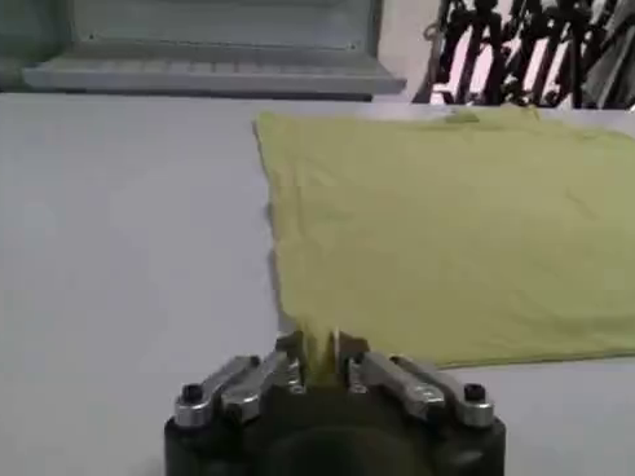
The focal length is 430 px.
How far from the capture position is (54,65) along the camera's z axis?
0.979 m

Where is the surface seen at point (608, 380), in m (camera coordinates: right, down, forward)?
(0.149, 0.074, 0.225)

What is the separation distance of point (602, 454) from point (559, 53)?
154.5cm

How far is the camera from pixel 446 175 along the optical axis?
0.436 metres

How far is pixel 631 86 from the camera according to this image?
4.514 ft

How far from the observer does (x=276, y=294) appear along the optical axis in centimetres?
25.9

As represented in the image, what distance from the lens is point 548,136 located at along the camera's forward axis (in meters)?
0.573

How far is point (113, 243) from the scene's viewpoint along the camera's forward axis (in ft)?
0.948

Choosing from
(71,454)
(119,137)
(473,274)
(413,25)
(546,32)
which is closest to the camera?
(71,454)

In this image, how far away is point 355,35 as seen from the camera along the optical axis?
1349 millimetres

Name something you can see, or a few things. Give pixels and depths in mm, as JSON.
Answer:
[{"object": "T-shirt", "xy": [486, 232], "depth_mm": 346}]

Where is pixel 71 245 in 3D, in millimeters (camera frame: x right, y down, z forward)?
(-169, 5, 283)

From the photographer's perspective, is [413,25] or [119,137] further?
[413,25]

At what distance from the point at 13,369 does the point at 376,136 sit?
1.408 ft

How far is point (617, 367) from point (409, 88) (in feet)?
3.077

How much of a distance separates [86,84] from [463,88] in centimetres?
99.0

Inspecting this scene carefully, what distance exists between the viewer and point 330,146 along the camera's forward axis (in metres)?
0.475

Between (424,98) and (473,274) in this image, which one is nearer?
(473,274)
